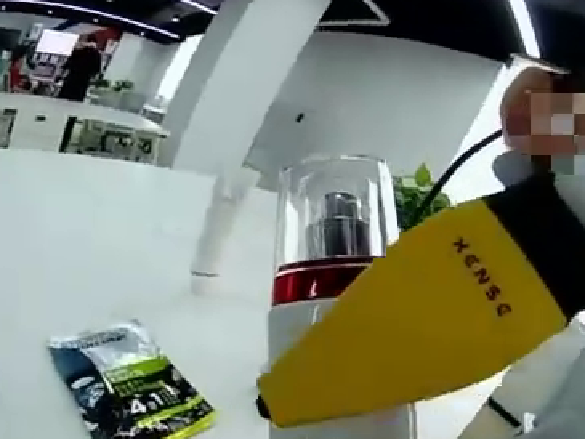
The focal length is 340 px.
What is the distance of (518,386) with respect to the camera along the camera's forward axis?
186.1cm

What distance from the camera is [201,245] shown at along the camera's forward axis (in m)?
0.448

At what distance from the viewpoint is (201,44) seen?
9.234 ft

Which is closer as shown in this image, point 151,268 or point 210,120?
point 151,268

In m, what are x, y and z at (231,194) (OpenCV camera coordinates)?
(-0.079, -0.034, 0.435)

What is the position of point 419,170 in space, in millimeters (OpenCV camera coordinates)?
(480, -207, 1251)

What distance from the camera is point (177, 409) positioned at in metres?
0.252

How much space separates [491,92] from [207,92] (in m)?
2.314

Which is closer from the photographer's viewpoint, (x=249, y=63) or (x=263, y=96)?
(x=249, y=63)

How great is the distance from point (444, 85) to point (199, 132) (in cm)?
212.0

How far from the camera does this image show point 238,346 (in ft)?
1.252

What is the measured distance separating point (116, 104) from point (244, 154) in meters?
1.664

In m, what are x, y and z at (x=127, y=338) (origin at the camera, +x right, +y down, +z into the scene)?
(-0.178, 0.113, 0.311)

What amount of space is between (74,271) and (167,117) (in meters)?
2.896

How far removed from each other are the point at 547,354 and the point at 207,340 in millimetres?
2497

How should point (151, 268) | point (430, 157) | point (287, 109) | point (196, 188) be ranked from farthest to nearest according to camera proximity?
point (287, 109)
point (430, 157)
point (196, 188)
point (151, 268)

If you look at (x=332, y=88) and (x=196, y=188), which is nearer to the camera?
(x=196, y=188)

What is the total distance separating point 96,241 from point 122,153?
3.651 meters

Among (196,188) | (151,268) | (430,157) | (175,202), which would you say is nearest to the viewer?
(151,268)

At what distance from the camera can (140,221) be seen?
62.3 cm

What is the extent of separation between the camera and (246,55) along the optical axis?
2.649 meters

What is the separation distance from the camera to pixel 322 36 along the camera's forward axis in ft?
11.860

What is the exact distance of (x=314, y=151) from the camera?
337.3 cm
